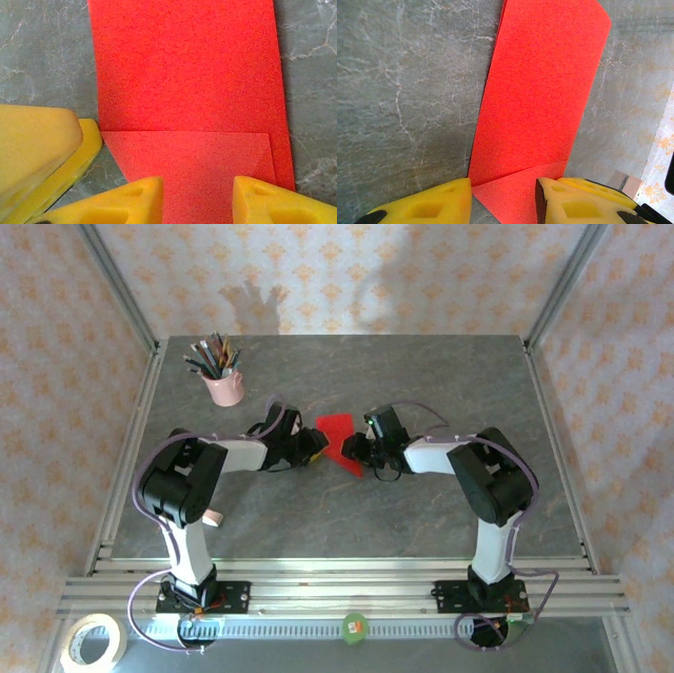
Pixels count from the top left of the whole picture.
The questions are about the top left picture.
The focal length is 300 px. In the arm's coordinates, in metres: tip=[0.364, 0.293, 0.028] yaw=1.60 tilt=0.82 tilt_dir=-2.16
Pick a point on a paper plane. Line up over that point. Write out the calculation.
Paper plane: pixel (180, 29)
Going straight down, the gripper lands at: (214, 184)
Gap right in the image ≈ -0.014 m
Gap up in the image ≈ 0.053 m
Image right, in the arm's axes = (cos(yaw), sin(yaw)) = (cos(1.60), sin(1.60)) = (-0.029, 1.000)
Image up, in the arm's axes = (-sin(yaw), cos(yaw)) = (-1.000, -0.029)
Move = gap right × image right + gap up × image up = -0.014 × (-0.029, 1.000) + 0.053 × (-1.000, -0.029) = (-0.053, -0.016) m
Goal = tip + move = (0.364, 0.293) + (-0.053, -0.016) = (0.311, 0.277) m
Length of the move = √((-0.053)² + (-0.016)²) = 0.055 m
Already lined up (within 0.02 m)? 0.055 ≥ 0.02, so no
